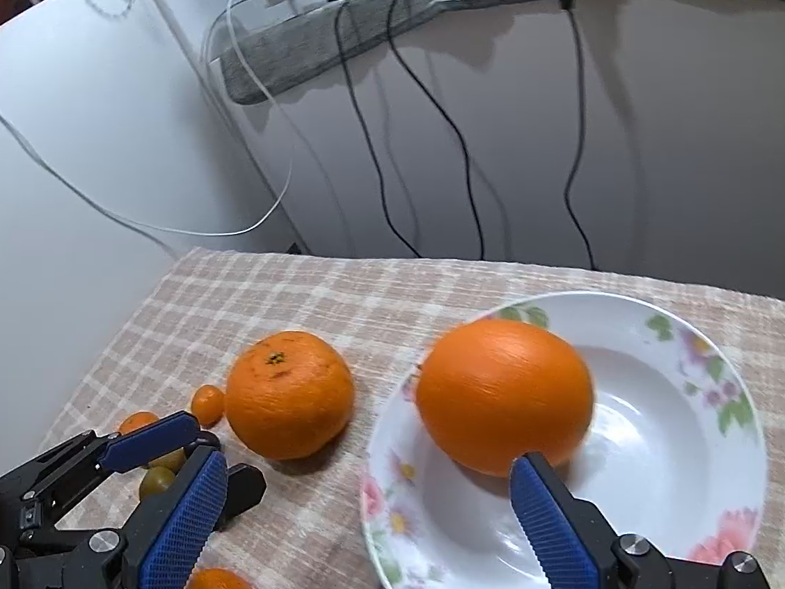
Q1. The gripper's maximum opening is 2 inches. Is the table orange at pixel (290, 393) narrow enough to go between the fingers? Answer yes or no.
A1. no

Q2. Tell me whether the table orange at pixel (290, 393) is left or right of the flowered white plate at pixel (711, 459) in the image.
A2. left

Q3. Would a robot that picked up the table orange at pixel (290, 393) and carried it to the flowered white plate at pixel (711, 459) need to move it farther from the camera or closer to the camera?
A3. closer

